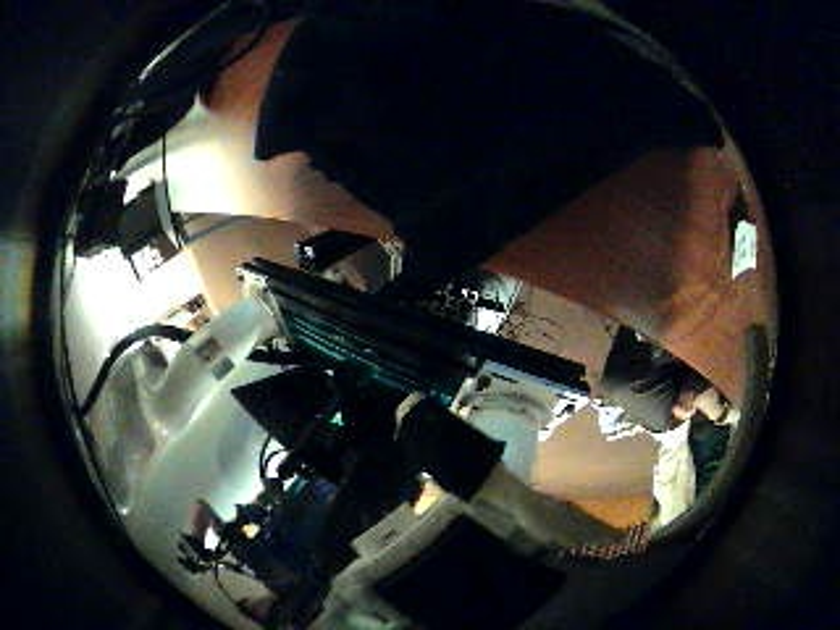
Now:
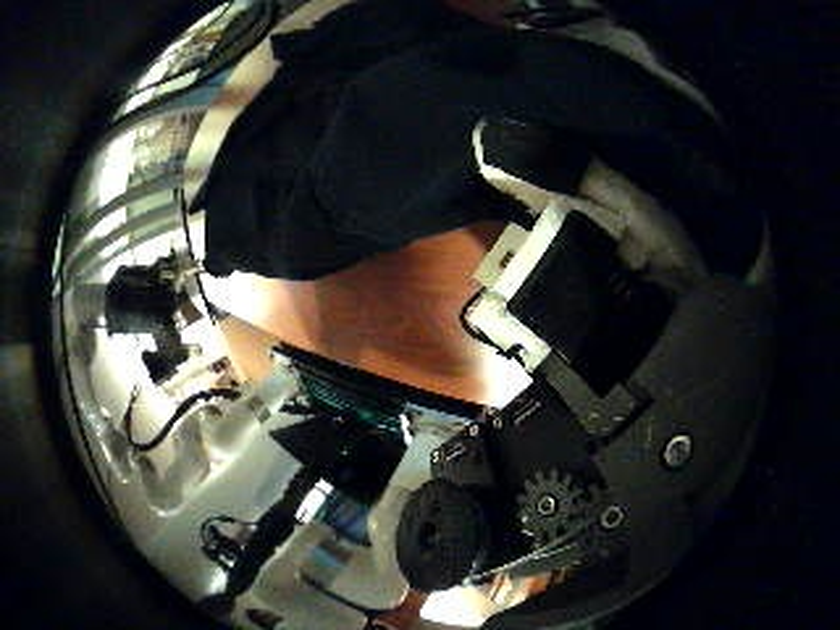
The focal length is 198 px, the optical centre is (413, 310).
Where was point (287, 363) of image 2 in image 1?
[262, 286]
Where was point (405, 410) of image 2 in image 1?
[477, 374]
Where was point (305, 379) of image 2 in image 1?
[285, 312]
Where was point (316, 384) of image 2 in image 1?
[301, 320]
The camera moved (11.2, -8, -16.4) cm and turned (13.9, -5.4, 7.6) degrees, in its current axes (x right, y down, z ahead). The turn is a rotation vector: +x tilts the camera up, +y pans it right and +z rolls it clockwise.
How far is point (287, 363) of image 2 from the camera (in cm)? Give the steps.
Match in image 1: (262, 286)
Lens distortion: too large to triangulate
Estimated depth ≈ 47.8 cm
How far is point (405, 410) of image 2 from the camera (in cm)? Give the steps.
Match in image 1: (477, 374)
Lens distortion: small
Corrected for the turn = (477, 374) rotated by (-13.9, 5.4, -7.6) degrees = (520, 424)
Shift in x = 520 − 405 = 115 px
Pixels from centre = 520 − 413 = 107 px
Depth = (focal length × move right − pixels from centre × move ahead) ÷ shift = (198 × 11.2 − 107 × (-16.4)) ÷ 115 = (2217.6 − (-1754.8)) ÷ 115 = 3972.4 ÷ 115 = 34.5 cm
